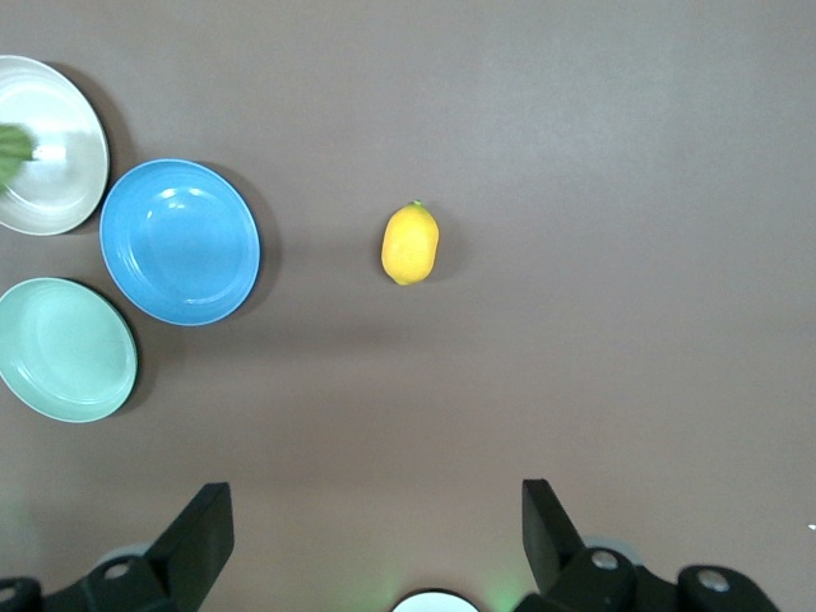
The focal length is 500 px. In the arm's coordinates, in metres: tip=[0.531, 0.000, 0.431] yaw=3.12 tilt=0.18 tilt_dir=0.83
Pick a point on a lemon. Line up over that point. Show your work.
Lemon: pixel (412, 230)
Spot straight below the gripper: (441, 267)
Error right in the picture ≈ -0.028 m
Error up in the picture ≈ 0.049 m
Picture right, in the arm's axes = (cos(yaw), sin(yaw)) = (cos(3.12), sin(3.12)) = (-1.000, 0.022)
Picture up, in the arm's axes = (-sin(yaw), cos(yaw)) = (-0.022, -1.000)
Move = error right × picture right + error up × picture up = -0.028 × (-1.000, 0.022) + 0.049 × (-0.022, -1.000) = (0.027, -0.050) m
Target = tip + move = (0.531, 0.000) + (0.027, -0.050) = (0.558, -0.050) m
Length of the move = √(0.027² + (-0.050)²) = 0.057 m
Lined up already (within 0.02 m)? 0.057 ≥ 0.02, so no
